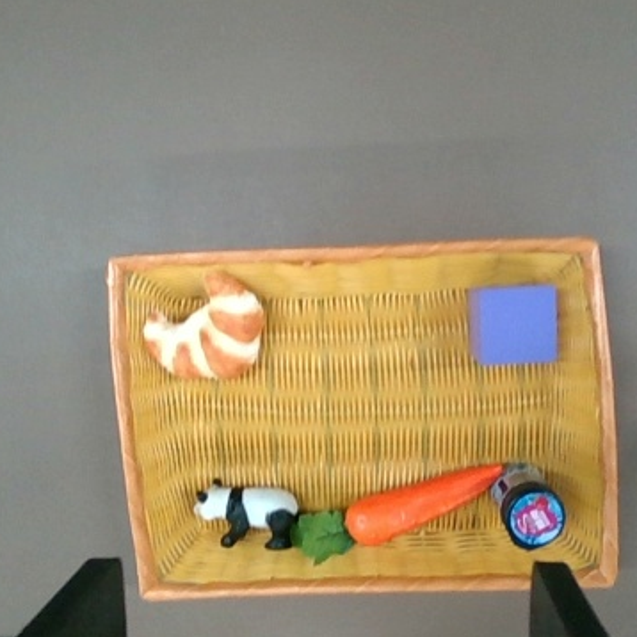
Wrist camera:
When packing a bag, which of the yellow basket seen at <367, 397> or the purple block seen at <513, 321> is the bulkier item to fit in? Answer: the yellow basket
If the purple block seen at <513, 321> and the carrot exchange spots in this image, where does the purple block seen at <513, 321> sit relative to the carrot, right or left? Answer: left
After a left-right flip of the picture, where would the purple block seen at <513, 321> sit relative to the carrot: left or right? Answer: left
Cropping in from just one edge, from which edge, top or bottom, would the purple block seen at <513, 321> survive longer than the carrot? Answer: bottom
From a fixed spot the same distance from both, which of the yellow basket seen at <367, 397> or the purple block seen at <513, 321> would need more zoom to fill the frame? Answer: the purple block
